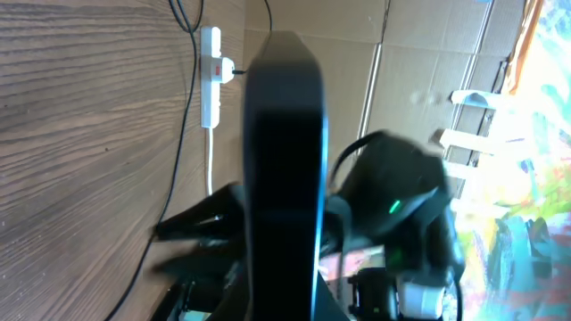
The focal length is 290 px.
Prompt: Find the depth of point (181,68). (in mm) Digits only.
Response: 499

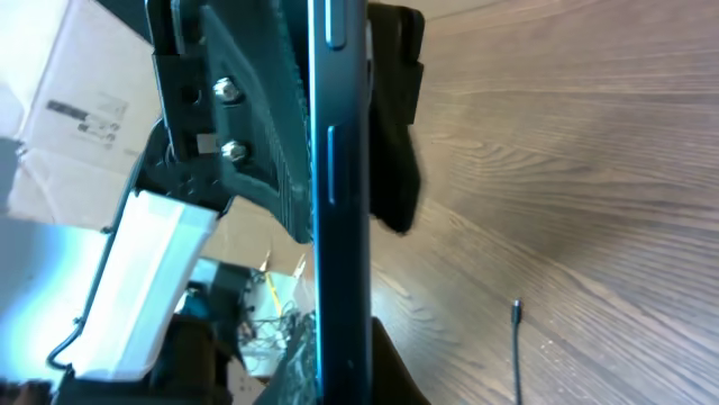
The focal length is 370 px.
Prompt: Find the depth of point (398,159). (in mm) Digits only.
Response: 88

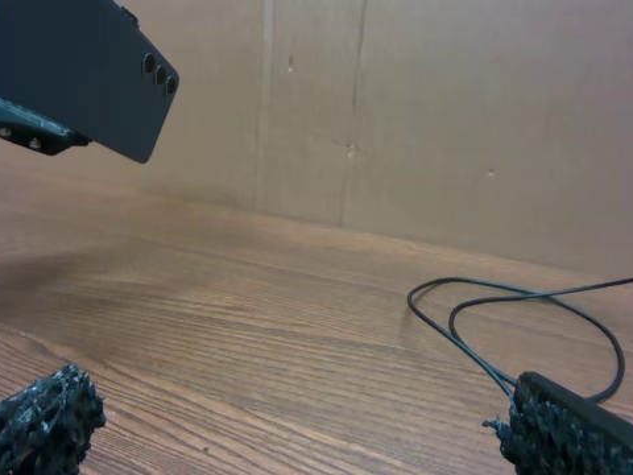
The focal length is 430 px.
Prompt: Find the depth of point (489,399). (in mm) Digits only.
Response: 354

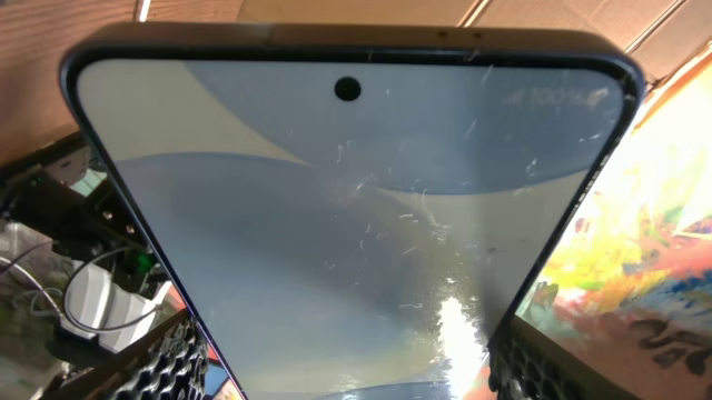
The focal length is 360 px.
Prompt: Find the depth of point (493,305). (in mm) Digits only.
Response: 81

